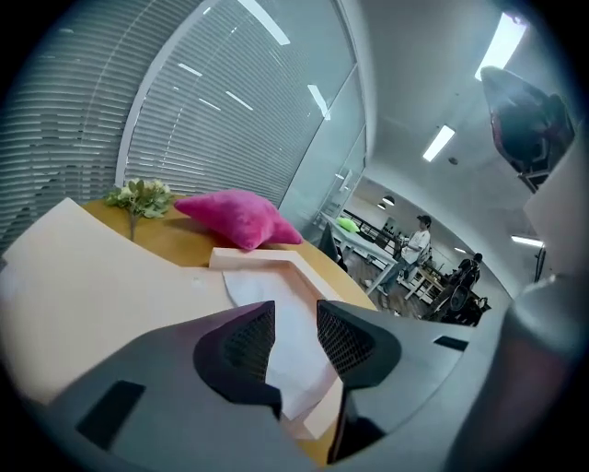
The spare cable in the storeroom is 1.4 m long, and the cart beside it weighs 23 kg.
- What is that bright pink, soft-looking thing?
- A cushion
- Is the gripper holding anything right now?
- No, its fingers look open and empty.
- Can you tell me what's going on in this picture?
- A gripper with two dark fingers is over a table with a shallow box, a pink cushion and a leafy plant, in a room with glass walls and people in the background.
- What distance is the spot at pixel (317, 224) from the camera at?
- 286.4 cm
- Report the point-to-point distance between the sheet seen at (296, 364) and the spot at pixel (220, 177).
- 86.0 cm
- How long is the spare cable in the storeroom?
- 1.4 m
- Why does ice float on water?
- Ice is less dense than liquid water, so it floats.
